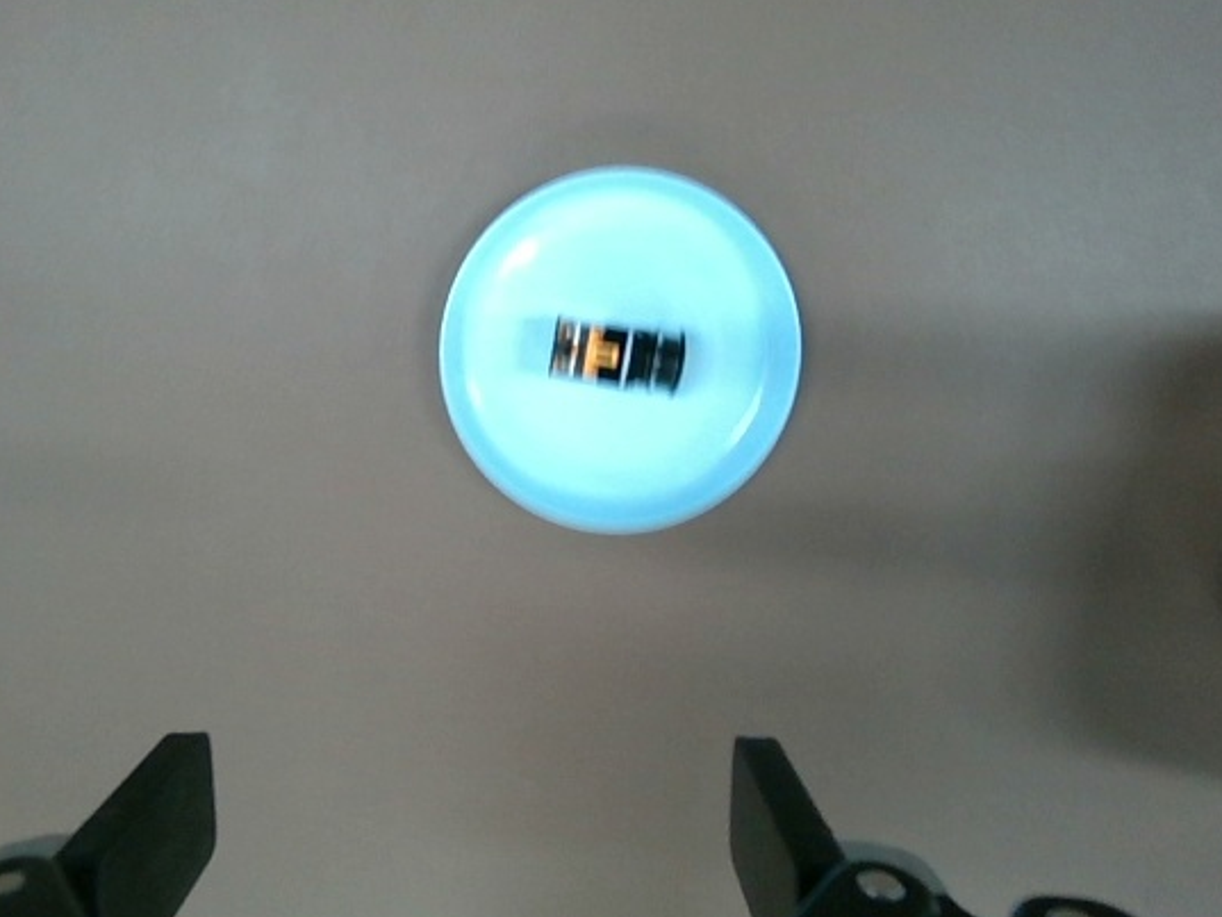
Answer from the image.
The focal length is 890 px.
true width of the pale blue plate: 18.6 cm
